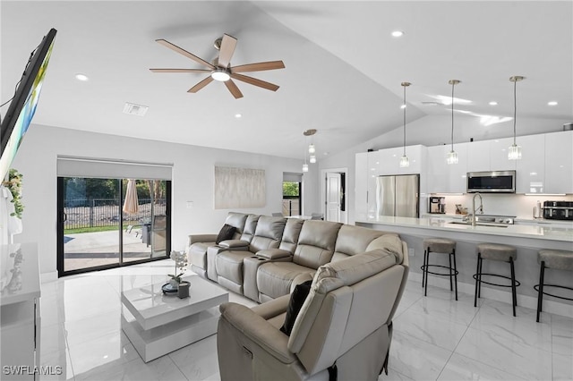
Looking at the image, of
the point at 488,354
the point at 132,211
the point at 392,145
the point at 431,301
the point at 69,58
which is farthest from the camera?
the point at 392,145

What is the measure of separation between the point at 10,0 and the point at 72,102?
68.2 inches

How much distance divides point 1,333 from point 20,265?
77cm

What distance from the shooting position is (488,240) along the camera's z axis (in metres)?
3.39

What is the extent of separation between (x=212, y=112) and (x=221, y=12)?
2.07 m

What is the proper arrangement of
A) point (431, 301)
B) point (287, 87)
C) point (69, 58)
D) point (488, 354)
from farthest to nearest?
1. point (287, 87)
2. point (431, 301)
3. point (69, 58)
4. point (488, 354)

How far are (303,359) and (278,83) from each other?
3.46m

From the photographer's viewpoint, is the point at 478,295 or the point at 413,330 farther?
the point at 478,295

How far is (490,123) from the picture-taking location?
212 inches

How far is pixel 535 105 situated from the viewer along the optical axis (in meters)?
4.00

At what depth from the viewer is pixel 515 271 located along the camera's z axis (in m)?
3.27

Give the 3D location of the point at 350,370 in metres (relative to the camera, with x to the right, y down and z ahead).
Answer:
(0.37, 1.04, 1.59)

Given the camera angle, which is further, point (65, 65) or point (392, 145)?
point (392, 145)

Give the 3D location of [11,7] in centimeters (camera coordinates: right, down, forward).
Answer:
(-213, -142, 213)

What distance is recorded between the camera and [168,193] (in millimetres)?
5551

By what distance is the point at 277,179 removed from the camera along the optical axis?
7.38m

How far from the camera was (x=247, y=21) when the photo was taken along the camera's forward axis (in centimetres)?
270

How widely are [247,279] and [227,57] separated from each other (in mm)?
2472

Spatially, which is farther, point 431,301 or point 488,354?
point 431,301

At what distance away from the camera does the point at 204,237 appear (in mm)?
4742

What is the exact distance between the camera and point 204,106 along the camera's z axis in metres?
4.26

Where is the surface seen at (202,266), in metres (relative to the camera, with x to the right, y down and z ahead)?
(-1.30, 1.17, 4.27)

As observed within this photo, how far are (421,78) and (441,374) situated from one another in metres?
3.34
